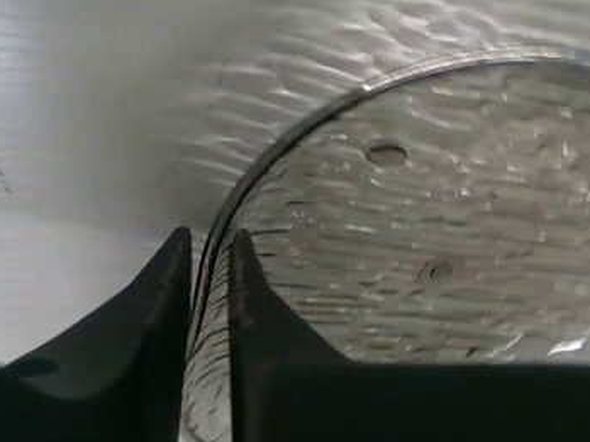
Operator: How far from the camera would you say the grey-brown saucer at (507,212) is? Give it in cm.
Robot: 16.3 centimeters
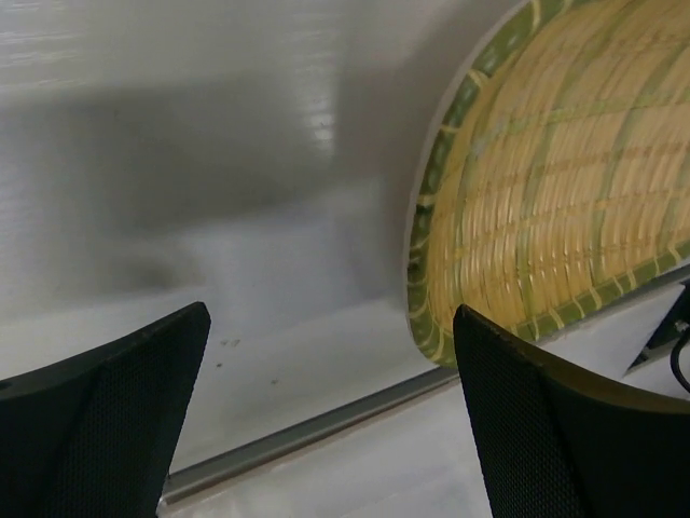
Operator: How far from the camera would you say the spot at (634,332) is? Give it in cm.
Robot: 35.7 centimeters
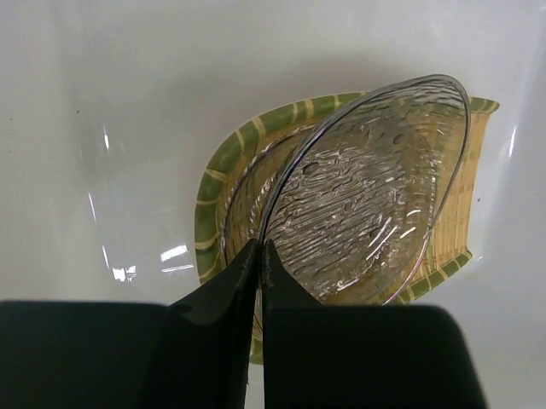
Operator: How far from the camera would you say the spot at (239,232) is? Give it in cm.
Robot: 17.6 centimeters
